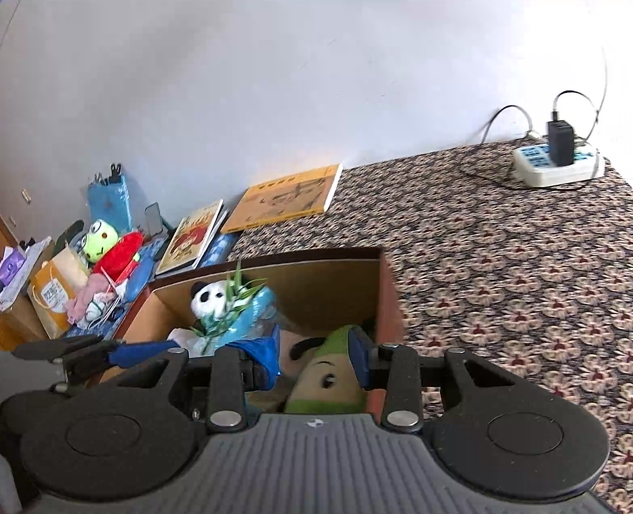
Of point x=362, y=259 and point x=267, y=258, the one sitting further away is point x=267, y=258.
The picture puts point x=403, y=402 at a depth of 6.2 cm.
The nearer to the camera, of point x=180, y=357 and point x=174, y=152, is point x=180, y=357.
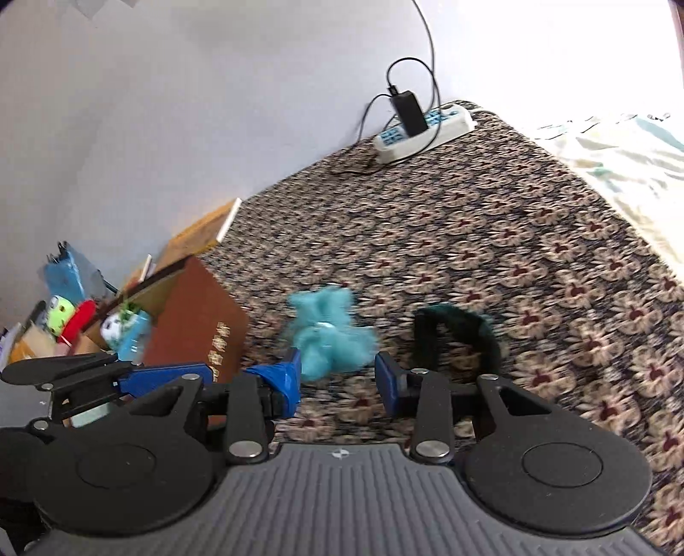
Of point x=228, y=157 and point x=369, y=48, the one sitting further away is point x=228, y=157.
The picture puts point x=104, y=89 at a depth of 51.8 cm.
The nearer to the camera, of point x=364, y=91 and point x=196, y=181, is point x=364, y=91.
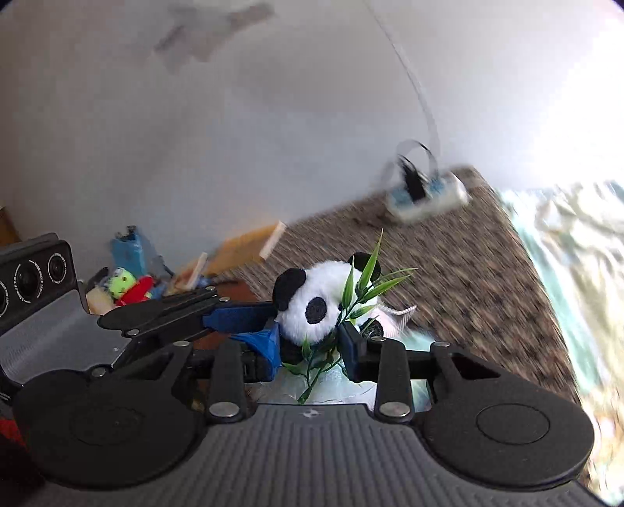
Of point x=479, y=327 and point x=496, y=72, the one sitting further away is point x=496, y=72.
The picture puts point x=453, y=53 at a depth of 51.5 cm.
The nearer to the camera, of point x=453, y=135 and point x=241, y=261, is point x=453, y=135.
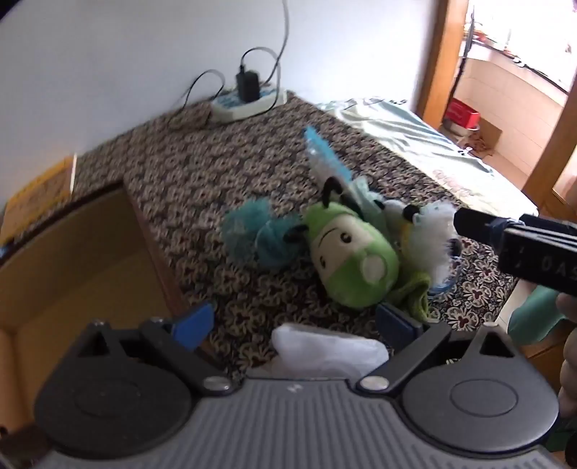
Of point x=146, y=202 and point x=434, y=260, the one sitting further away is point x=146, y=202.
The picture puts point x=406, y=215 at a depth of 25.3 cm.
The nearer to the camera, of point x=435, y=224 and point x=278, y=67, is point x=435, y=224.
